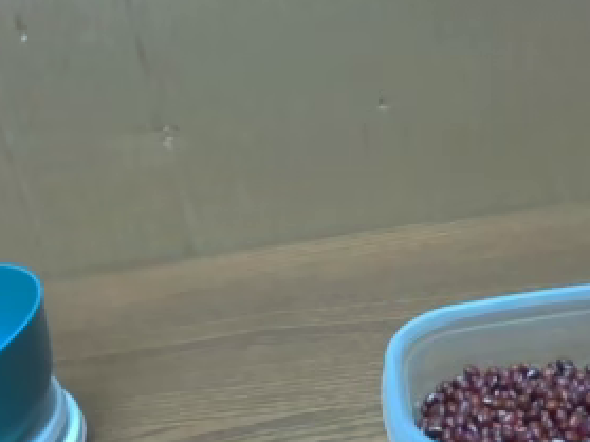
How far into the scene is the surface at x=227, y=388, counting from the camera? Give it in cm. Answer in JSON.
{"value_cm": 44.1}
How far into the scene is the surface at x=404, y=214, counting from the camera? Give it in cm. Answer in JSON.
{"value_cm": 62.3}
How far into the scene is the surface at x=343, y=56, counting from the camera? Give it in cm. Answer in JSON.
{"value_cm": 57.6}
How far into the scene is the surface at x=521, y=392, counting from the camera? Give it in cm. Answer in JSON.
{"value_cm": 31.8}
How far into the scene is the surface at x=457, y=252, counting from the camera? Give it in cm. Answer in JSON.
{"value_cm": 55.6}
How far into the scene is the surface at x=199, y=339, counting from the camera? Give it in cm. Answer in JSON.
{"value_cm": 50.6}
